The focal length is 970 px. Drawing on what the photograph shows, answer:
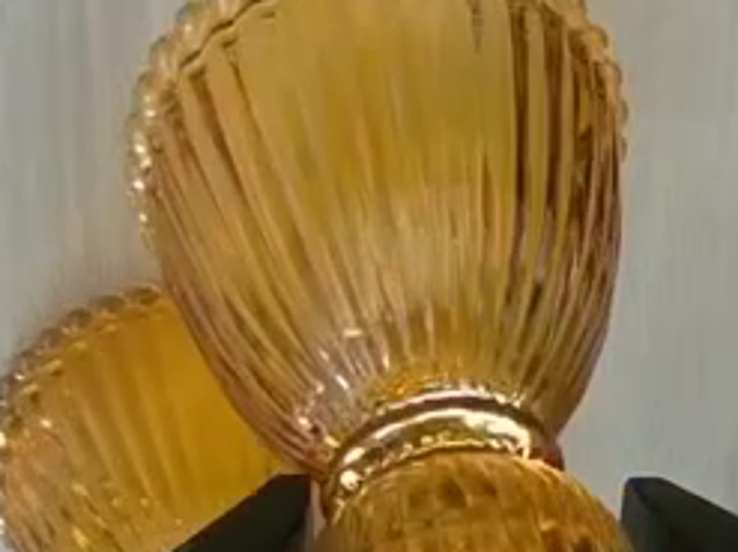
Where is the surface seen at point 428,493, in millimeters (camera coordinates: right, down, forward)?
(5, 19, 83)

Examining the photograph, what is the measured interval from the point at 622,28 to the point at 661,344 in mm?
71

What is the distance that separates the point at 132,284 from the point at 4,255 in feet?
0.071

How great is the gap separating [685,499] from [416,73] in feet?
0.182

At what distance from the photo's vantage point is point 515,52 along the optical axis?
0.116 metres

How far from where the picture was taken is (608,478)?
22.4 cm

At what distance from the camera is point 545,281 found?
0.359 ft

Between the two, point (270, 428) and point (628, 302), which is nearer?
point (270, 428)

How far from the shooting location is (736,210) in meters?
0.209

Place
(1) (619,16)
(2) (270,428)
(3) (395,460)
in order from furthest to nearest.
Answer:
(1) (619,16) > (2) (270,428) > (3) (395,460)

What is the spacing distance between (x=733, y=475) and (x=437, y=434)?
0.564 feet

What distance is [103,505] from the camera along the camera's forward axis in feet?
0.506

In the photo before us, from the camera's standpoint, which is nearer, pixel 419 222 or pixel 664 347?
pixel 419 222

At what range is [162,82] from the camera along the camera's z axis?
0.123 m

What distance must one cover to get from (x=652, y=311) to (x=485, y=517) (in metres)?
0.143

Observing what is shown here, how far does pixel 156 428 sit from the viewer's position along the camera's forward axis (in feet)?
0.511

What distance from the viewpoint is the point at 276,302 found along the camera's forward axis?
10.9 cm

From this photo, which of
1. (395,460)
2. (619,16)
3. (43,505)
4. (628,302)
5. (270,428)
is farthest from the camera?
(628,302)

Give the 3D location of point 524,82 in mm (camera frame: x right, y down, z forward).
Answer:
(18, -22, 115)

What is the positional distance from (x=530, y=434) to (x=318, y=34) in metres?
0.053

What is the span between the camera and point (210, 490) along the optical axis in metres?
0.152

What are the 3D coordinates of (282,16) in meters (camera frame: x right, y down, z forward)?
(-0.010, -0.030, 0.117)
